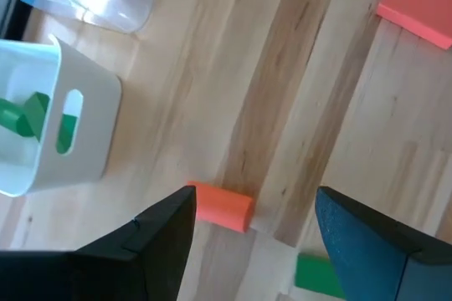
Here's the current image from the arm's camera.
**Starting from the centre of the picture, which direction leads away from the white bin @ (17, 165), left or right?
[A] right
[B] left**
[A]

**Would the white bin @ (17, 165) have to move leftward in the picture to reach its centre?
[A] yes
[B] no**
[B]

